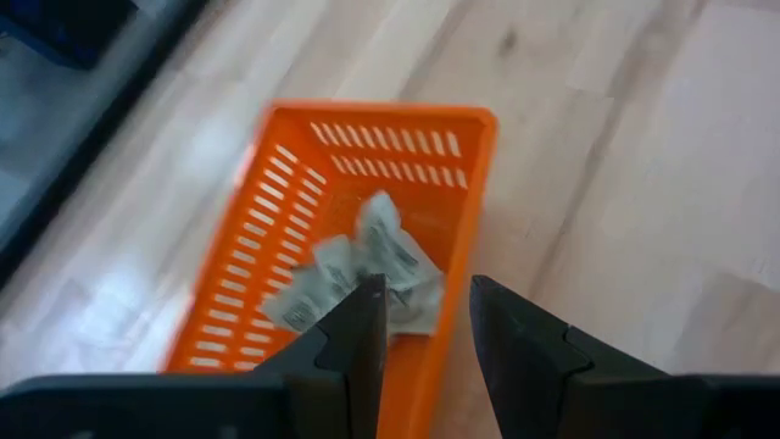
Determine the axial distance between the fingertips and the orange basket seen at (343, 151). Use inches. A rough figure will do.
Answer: 4
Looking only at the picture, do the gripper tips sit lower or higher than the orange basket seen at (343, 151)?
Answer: lower
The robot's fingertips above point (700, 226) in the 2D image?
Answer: no
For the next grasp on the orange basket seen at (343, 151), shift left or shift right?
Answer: left
